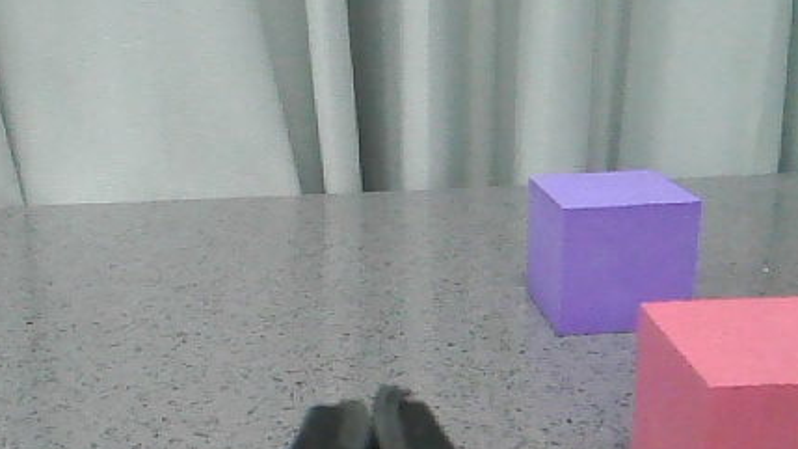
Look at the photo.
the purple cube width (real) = 3.1 in.
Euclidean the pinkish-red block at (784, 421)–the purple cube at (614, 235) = 6.5 in.
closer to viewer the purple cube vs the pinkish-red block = The pinkish-red block.
